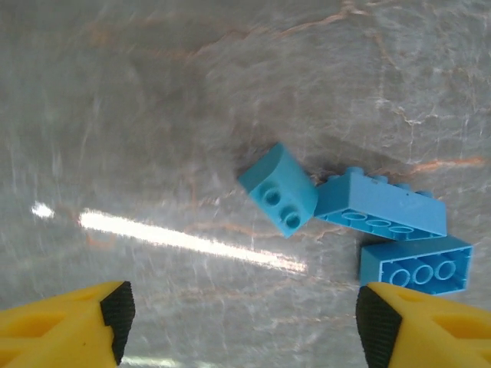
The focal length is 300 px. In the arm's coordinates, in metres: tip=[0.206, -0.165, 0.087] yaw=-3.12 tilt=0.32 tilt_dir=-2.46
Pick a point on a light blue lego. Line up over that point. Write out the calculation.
Light blue lego: pixel (277, 183)
Where the gripper would land: (211, 213)
Gap right in the picture: about 0.027 m
Gap up in the picture: about 0.022 m
Picture right, in the arm's axes = (cos(yaw), sin(yaw)) = (cos(-3.12), sin(-3.12)) = (-1.000, -0.022)
Picture up, in the arm's axes = (-sin(yaw), cos(yaw)) = (0.022, -1.000)
Move = gap right * picture right + gap up * picture up = 0.027 * (-1.000, -0.022) + 0.022 * (0.022, -1.000) = (-0.027, -0.023) m
New position = tip + move = (0.206, -0.165) + (-0.027, -0.023) = (0.179, -0.188) m
Length of the move = sqrt((-0.027)^2 + (-0.023)^2) = 0.035 m
Already lined up (within 0.02 m)? 0.035 >= 0.02, so no
